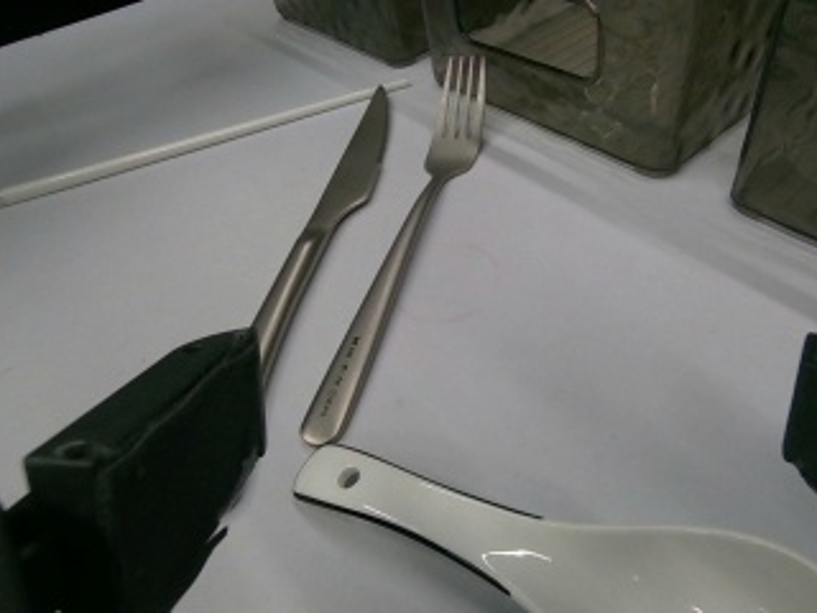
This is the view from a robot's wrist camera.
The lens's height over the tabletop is 5.5 inches.
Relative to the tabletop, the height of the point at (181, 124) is 0.0 inches.
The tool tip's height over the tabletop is 2.0 inches.
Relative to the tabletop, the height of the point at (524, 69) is 1.1 inches.
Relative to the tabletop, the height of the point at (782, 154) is 1.0 inches.
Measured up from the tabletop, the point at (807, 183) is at 0.8 inches.
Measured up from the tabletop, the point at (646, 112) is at 1.0 inches.
